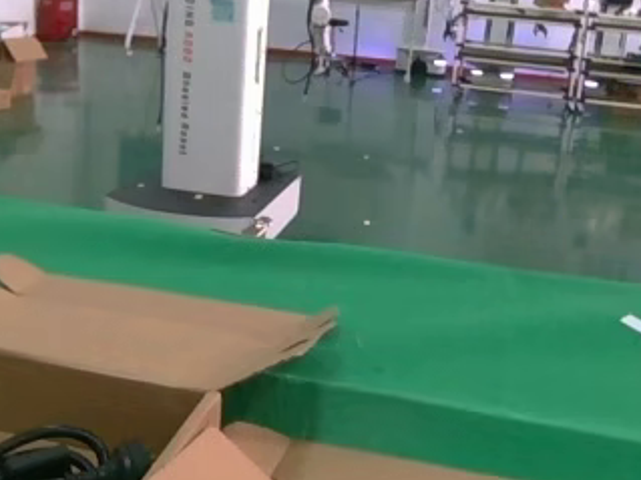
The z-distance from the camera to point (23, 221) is 0.8 m.
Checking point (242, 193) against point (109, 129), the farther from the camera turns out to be point (109, 129).
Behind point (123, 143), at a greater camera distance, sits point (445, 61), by 2.0 m.
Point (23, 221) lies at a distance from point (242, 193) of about 1.9 m.
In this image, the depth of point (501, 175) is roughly 4.1 m.
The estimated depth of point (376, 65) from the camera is 6.5 m.
